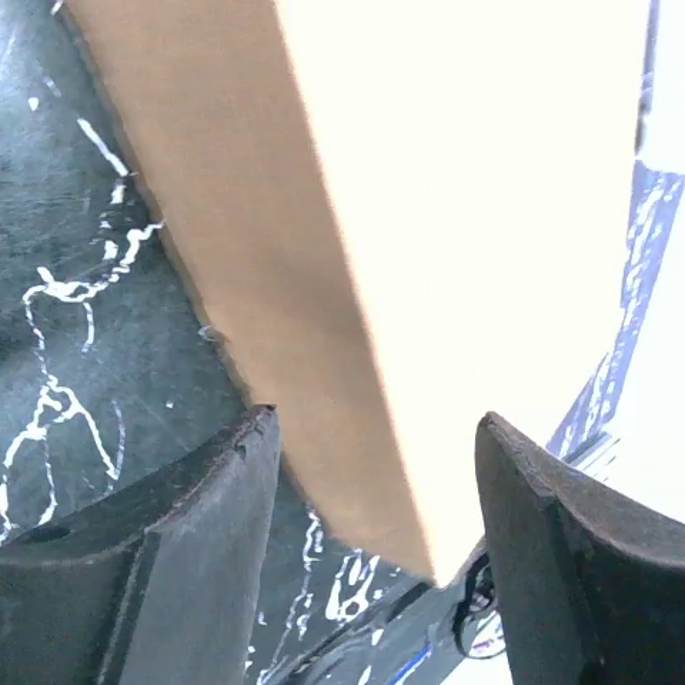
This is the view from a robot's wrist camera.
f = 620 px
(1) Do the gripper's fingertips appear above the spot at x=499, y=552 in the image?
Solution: yes
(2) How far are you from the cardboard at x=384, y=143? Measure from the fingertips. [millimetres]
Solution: 64mm
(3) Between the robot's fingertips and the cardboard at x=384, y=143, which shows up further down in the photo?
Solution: the robot's fingertips
